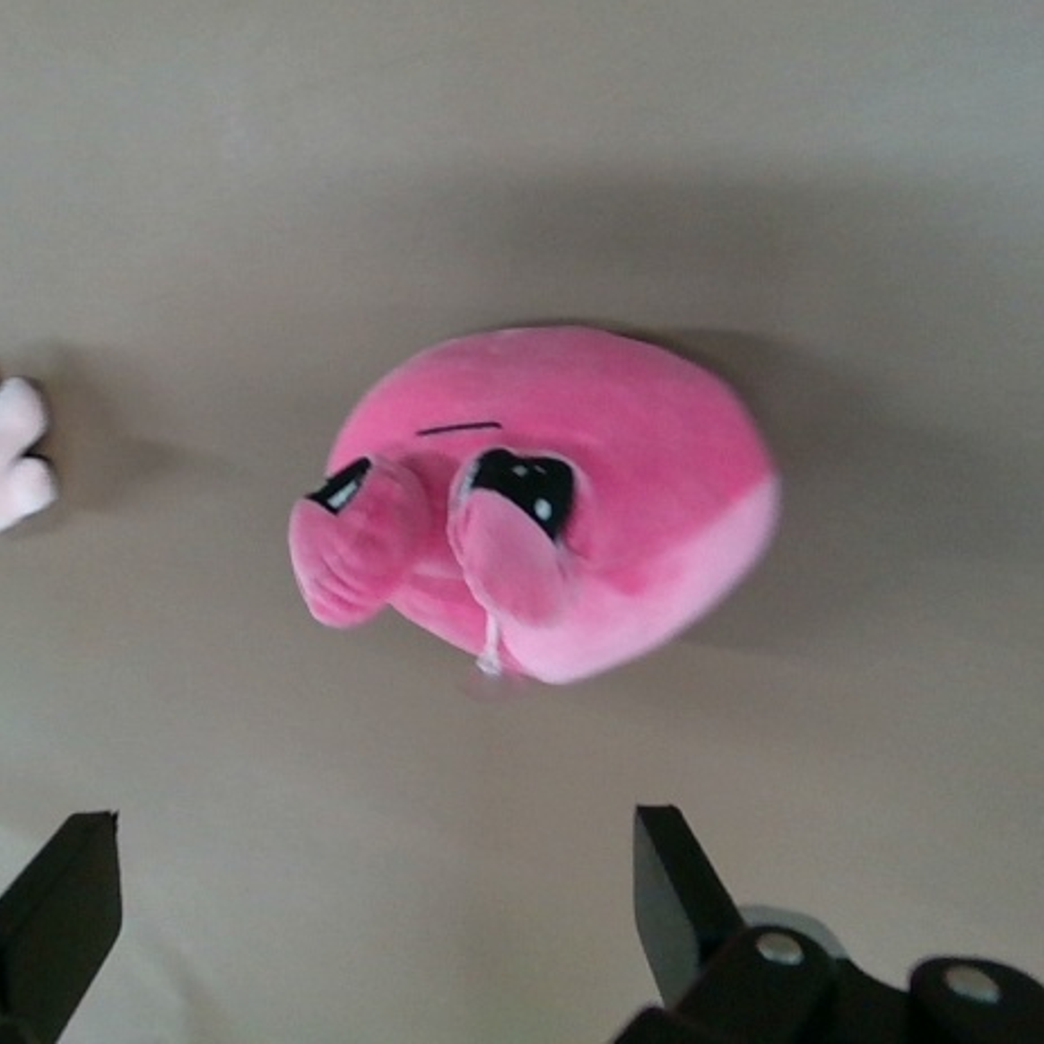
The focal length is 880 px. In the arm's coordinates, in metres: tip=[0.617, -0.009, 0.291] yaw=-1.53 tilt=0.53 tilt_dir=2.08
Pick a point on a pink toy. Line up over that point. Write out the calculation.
Pink toy: pixel (552, 496)
Going straight down, the gripper lands at: (597, 560)
Offset right in the picture: about -0.011 m
Offset up in the picture: about 0.024 m
Picture right, in the arm's axes = (cos(yaw), sin(yaw)) = (cos(-1.53), sin(-1.53)) = (0.041, -0.999)
Picture up, in the arm's axes = (-sin(yaw), cos(yaw)) = (0.999, 0.041)
Move = offset right * picture right + offset up * picture up = -0.011 * (0.041, -0.999) + 0.024 * (0.999, 0.041) = (0.024, 0.012) m
Goal = tip + move = (0.617, -0.009) + (0.024, 0.012) = (0.641, 0.003) m
Distance to move = sqrt(0.024^2 + 0.012^2) = 0.027 m
Lined up before the move (within 0.02 m)? 0.027 >= 0.02, so no
